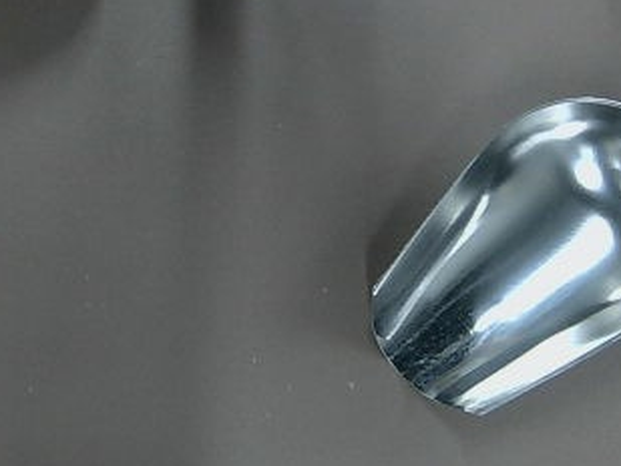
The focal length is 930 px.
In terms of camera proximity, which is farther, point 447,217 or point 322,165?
point 322,165

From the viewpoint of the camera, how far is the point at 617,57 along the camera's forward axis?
44.0 centimetres

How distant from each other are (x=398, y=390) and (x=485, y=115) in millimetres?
132

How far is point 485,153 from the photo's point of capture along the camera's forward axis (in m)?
0.394

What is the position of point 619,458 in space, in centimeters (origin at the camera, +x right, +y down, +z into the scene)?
(13.4, 9.8, 41.6)

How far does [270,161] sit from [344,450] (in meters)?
0.133

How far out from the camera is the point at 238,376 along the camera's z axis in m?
0.413

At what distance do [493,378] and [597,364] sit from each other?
0.182 feet

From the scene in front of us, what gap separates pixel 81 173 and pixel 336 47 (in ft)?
0.436

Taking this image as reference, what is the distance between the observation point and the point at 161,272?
417 mm

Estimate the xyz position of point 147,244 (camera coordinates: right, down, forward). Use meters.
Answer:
(-0.074, 0.005, 0.419)

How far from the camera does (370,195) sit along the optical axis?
426mm

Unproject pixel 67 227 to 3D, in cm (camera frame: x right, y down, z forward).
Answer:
(-11.0, -0.2, 41.8)

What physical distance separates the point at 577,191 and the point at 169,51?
195mm

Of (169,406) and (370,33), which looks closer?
(169,406)

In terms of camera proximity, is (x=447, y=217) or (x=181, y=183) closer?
(x=447, y=217)

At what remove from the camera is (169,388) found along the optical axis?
41.1 cm

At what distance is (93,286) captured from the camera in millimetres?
415

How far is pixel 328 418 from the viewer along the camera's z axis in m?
0.413

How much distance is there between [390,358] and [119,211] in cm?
13.8

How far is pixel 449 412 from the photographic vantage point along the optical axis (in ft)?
1.363
